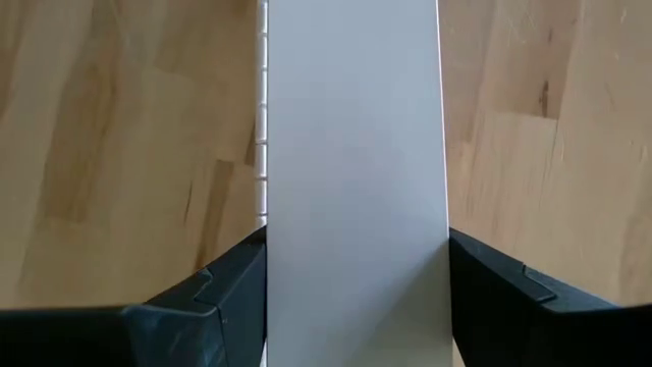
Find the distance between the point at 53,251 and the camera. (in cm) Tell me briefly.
17.5 cm.

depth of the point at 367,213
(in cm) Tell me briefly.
Around 8.8 cm.

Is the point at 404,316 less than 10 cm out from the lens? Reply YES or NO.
YES

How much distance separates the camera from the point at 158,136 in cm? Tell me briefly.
17.6 cm, roughly.

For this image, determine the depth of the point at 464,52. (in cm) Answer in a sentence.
The camera is 17.5 cm from the point at 464,52.

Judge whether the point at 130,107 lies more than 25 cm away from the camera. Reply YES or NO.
NO

